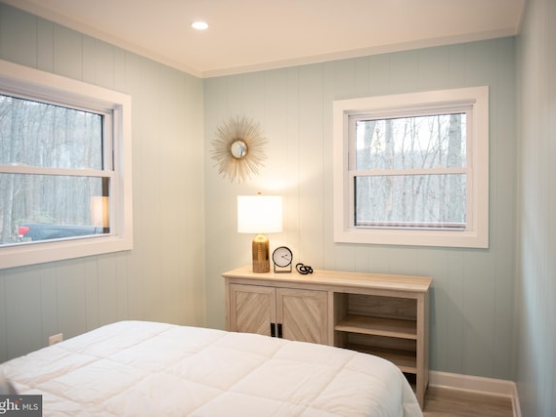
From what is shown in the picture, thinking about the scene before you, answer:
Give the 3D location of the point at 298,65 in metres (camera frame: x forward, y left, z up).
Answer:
(3.74, -0.18, 1.22)

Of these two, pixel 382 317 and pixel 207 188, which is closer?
pixel 382 317

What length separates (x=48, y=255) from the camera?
274 cm

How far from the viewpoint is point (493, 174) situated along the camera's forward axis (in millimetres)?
3112

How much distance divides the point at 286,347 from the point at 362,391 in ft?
1.80

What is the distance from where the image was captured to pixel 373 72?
11.4 feet

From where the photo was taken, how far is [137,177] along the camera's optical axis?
3.45 m

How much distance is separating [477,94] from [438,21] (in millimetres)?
599

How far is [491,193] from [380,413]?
6.87ft

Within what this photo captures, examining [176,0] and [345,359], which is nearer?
[345,359]

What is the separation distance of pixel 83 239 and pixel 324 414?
2.24 metres

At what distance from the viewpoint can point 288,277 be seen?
3.34 meters

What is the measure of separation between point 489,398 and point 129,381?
258 cm

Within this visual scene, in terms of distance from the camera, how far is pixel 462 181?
3297 mm

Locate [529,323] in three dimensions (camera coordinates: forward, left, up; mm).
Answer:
(2294, -1335, -613)

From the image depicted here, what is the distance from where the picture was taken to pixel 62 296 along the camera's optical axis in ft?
9.31

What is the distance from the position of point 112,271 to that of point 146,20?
1757 mm

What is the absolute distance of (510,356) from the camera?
10.1ft

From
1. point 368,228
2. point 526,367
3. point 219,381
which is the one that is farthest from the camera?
point 368,228

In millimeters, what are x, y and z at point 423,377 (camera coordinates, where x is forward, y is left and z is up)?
(2960, -994, -1153)

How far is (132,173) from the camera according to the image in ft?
11.1

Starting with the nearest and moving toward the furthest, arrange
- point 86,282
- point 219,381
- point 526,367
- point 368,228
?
point 219,381 → point 526,367 → point 86,282 → point 368,228

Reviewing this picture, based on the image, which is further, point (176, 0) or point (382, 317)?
point (382, 317)
